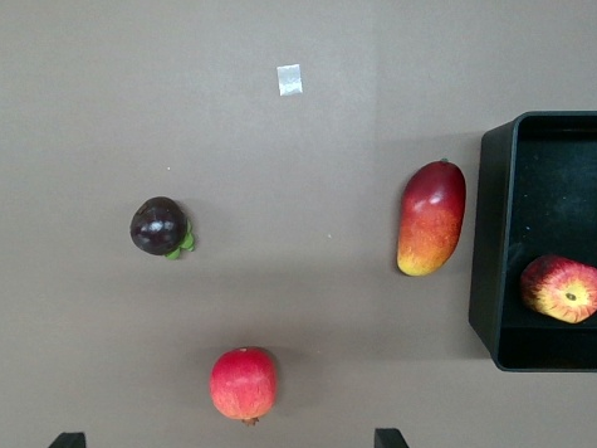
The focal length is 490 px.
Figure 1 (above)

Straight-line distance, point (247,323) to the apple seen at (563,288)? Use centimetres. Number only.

33.6

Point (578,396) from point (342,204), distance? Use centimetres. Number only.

36.3

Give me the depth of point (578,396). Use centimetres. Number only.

58.2

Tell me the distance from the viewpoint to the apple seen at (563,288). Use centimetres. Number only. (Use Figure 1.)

50.2

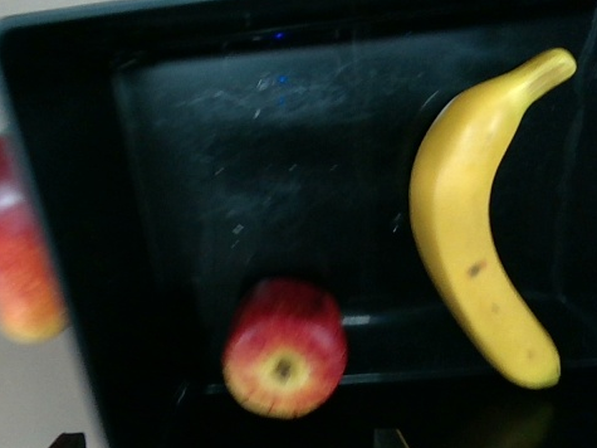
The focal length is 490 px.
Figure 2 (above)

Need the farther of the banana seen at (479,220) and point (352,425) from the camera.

point (352,425)

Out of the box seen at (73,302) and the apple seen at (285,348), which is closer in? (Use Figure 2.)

box

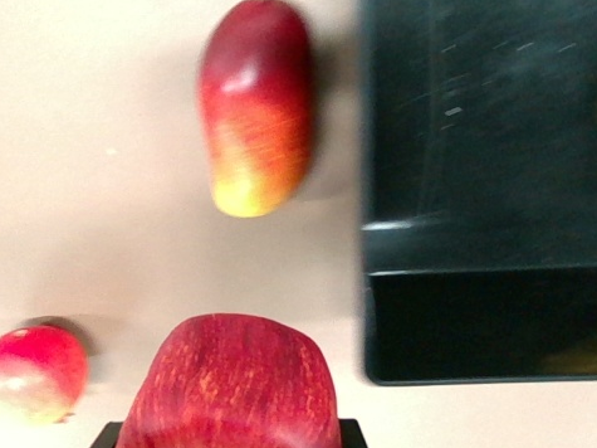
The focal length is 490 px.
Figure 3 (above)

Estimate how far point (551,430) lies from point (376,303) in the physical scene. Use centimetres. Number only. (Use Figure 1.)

26.7

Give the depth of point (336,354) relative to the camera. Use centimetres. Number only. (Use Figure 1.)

57.1

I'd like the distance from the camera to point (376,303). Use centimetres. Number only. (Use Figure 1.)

56.4

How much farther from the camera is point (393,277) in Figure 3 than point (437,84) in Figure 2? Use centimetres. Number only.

9.5

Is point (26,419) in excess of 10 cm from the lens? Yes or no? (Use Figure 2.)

yes

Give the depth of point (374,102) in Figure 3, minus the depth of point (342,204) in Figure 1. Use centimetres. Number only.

-24.6

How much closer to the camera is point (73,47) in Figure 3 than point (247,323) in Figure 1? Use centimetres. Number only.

27.6

